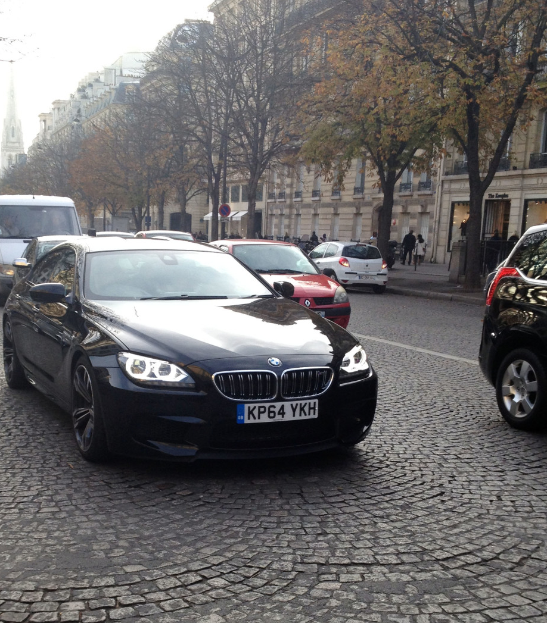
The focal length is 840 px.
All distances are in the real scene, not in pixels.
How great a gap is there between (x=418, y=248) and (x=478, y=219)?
58.8 feet

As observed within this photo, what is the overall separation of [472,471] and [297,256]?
29.3 ft

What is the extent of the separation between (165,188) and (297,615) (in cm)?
5512

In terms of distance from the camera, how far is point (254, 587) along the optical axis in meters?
3.51

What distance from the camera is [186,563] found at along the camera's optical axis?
374 cm

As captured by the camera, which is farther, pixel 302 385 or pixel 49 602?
pixel 302 385

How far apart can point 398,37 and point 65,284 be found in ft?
58.0

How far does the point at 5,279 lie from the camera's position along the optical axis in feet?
55.5

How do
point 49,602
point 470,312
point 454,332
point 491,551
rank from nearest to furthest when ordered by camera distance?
point 49,602 < point 491,551 < point 454,332 < point 470,312

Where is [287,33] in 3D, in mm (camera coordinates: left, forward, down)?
(-579, 35840, -11673)

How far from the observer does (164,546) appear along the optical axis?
3.94m

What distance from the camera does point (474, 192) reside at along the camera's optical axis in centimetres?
2363

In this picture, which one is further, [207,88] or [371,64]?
[207,88]

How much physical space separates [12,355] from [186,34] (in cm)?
3470

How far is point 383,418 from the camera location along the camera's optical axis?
6.97m

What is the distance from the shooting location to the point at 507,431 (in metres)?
6.68

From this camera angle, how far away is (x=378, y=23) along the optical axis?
22240 mm

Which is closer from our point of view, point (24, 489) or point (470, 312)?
point (24, 489)

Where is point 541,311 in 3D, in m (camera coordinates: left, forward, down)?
(-2.06, 6.51, 0.00)

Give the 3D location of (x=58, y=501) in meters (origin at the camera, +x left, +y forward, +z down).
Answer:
(1.20, 4.62, 1.06)

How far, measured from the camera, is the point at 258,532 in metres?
4.18

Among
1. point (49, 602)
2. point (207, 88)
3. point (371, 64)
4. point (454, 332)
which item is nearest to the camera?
point (49, 602)

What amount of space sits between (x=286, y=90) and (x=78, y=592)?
112ft
